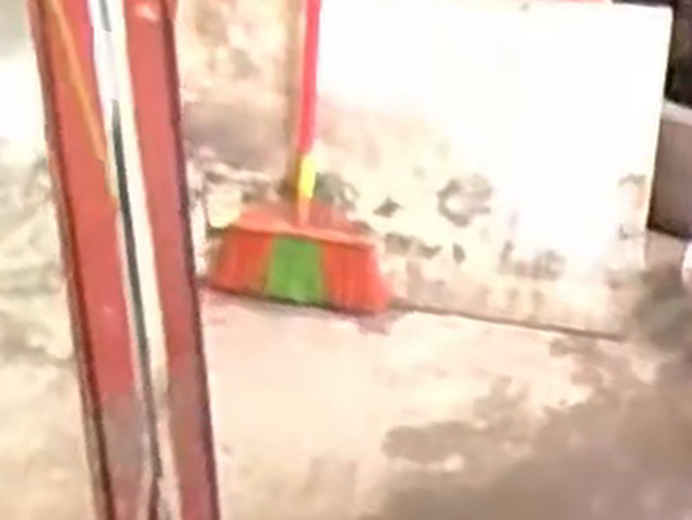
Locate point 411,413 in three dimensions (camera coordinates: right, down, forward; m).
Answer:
(0.078, 0.182, 1.585)

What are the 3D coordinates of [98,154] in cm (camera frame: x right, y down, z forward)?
(-13.6, -5.8, 74.6)

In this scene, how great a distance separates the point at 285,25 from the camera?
1912 millimetres

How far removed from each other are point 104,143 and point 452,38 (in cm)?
105.3

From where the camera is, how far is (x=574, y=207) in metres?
1.704

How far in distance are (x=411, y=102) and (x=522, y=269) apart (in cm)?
26.6

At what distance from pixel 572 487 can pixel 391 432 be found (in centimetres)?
22.5

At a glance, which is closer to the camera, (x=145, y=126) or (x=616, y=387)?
(x=145, y=126)

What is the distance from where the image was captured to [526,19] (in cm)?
171.3

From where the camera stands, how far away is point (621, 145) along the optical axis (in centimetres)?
166.4

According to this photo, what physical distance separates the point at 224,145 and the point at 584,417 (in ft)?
2.187

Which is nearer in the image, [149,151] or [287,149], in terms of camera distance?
[149,151]

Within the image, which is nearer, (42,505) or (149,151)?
(149,151)

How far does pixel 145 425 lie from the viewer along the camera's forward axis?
802mm

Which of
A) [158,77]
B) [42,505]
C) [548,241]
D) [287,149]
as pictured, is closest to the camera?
[158,77]

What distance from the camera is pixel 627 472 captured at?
4.774ft

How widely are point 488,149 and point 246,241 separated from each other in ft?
1.265

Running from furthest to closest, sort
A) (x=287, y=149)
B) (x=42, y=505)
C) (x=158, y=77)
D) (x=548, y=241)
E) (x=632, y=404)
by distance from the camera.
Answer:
(x=287, y=149)
(x=548, y=241)
(x=632, y=404)
(x=42, y=505)
(x=158, y=77)

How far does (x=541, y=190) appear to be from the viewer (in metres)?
1.726

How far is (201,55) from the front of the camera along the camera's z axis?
6.220 ft

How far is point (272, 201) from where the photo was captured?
1931 mm

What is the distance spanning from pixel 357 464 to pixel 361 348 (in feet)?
0.931

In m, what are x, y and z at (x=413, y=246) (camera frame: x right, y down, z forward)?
(0.089, -0.017, 1.767)
